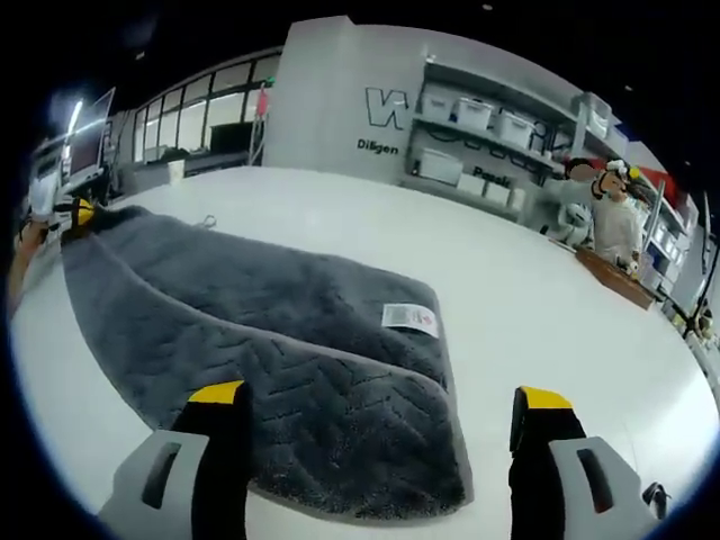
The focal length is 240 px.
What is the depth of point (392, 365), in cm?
15.3
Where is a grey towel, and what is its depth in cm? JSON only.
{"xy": [186, 308], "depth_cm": 15.4}
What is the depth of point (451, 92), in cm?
177.4
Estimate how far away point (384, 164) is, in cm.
236.7
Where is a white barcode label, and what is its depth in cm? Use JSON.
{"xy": [408, 315], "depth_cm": 20.2}
